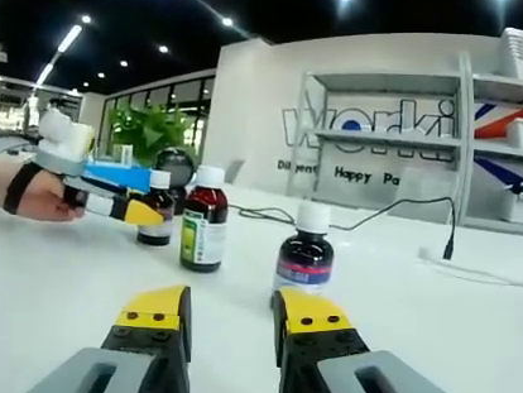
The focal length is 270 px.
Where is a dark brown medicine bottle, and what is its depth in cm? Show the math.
Pixel: (201, 230)
Endpoints: (184, 217), (225, 220)
Span in the image = √((225 - 184)² + (220 - 217)²) = 41 px
Physical span ≈ 4.4 cm
Distance = focal length · physical span / span in the image = 270 · 4.4 / 41 = 29.0 cm
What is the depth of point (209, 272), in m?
0.279
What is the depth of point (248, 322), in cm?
19.0
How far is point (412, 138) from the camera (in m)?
1.835
